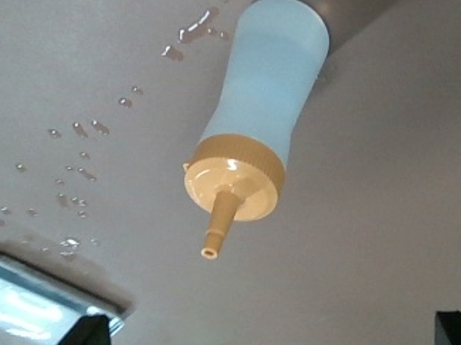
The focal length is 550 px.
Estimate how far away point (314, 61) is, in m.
0.383
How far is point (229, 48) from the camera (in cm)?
43.7
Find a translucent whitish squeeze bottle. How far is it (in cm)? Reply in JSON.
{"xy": [281, 46], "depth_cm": 36.2}
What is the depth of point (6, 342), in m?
0.907
